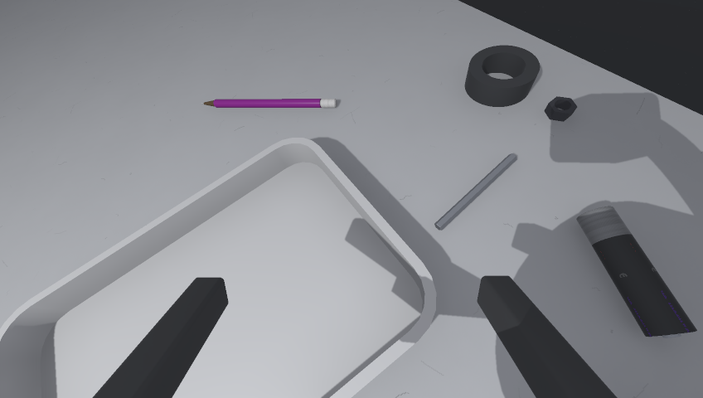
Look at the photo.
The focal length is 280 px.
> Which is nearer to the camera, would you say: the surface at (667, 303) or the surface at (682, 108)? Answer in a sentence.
Between the surface at (667, 303) and the surface at (682, 108), the one closer to the camera is the surface at (667, 303).
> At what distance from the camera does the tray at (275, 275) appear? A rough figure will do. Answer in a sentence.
Relative to the camera, the tray at (275, 275) sits at a depth of 19cm.
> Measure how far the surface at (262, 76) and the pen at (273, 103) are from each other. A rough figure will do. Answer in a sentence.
The real-world distance between the surface at (262, 76) and the pen at (273, 103) is approximately 6cm.
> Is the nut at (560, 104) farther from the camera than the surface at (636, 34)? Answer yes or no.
no
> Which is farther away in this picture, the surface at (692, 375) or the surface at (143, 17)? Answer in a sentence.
From the camera's viewpoint, the farther of the surface at (692, 375) and the surface at (143, 17) is the surface at (143, 17).
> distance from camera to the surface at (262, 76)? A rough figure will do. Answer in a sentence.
Measured from the camera, the surface at (262, 76) is 30cm away.
